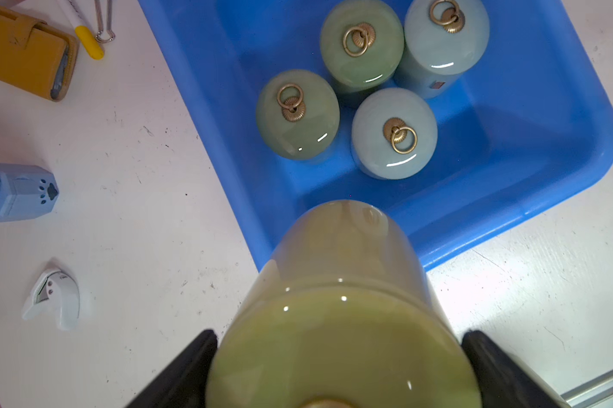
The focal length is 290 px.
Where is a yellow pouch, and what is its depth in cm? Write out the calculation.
Position in the image: (23, 53)
Edge pixels: (12, 84), (38, 19)
Span in pixels = √((38 - 12)² + (84 - 19)²) = 70 px
Actual span ≈ 8.1 cm
Depth = focal length × actual span / span in pixels = 290 × 8.1 / 70 = 33.6 cm
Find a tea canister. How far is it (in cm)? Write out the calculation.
Position in the image: (447, 19)
Edge pixels: (404, 30), (483, 54)
Span in pixels = √((483 - 404)² + (54 - 30)²) = 83 px
Actual span ≈ 7.5 cm
Depth = focal length × actual span / span in pixels = 290 × 7.5 / 83 = 26.2 cm
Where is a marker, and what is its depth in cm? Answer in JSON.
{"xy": [86, 37], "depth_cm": 34.8}
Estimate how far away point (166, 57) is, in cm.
23.4
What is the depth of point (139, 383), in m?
0.359
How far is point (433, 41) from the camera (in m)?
0.261
